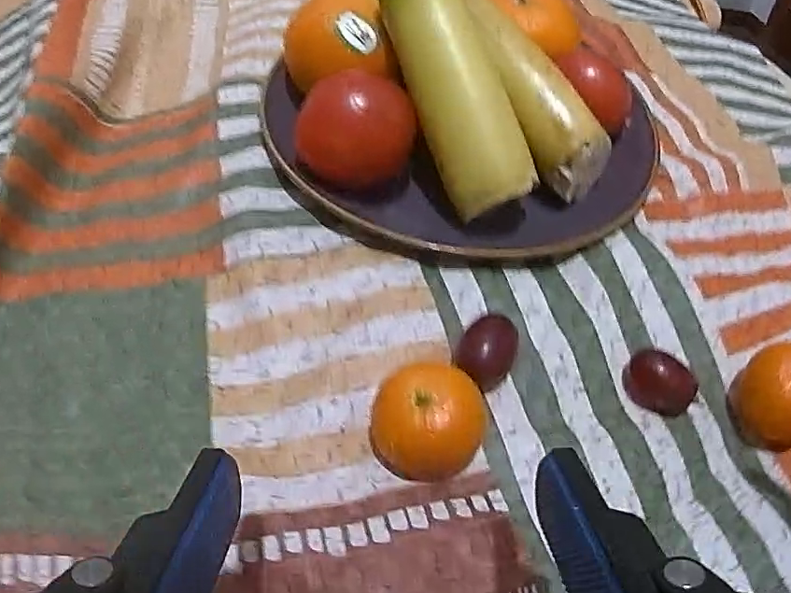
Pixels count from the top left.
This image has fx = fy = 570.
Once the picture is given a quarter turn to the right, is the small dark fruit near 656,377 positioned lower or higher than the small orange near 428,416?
lower

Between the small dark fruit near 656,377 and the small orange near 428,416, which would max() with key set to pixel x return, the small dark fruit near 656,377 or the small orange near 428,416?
the small dark fruit

